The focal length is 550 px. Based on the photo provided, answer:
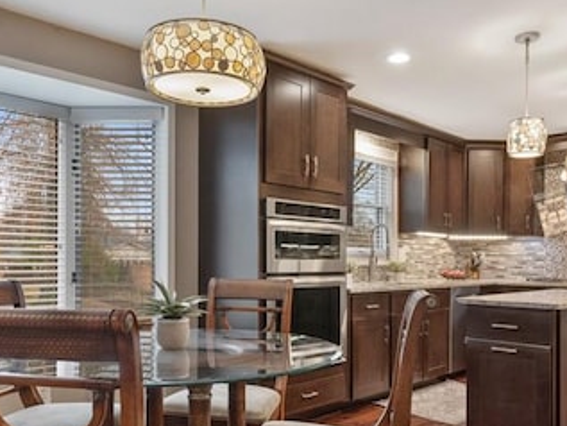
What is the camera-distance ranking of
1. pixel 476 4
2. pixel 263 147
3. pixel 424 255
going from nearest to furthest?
pixel 476 4 → pixel 263 147 → pixel 424 255

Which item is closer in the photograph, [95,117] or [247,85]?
[247,85]

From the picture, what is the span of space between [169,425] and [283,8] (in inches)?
84.2

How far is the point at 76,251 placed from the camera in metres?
3.59

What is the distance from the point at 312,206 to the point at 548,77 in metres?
1.95

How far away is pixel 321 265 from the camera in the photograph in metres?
3.81

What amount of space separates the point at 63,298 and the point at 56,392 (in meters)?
0.60

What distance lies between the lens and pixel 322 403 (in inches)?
146

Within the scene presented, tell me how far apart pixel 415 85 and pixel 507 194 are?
91.9 inches

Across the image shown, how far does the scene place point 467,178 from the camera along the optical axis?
5890 mm

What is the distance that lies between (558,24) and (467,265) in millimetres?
3577

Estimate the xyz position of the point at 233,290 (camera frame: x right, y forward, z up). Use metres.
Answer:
(-0.24, 2.73, -0.39)

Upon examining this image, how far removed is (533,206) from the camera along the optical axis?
580 cm

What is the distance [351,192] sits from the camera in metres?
4.68

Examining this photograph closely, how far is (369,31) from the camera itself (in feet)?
10.8

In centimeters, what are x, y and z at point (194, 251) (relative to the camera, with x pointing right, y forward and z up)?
(-59, 372, -27)

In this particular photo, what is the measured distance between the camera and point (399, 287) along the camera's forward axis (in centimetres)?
434

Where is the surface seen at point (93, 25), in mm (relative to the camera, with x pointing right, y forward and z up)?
(-1053, 3306, 1030)

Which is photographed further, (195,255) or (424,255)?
(424,255)

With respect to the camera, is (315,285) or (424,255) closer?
(315,285)

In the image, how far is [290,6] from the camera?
299cm

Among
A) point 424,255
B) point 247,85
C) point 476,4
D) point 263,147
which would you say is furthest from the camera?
point 424,255

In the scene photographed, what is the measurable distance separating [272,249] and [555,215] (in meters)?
3.61
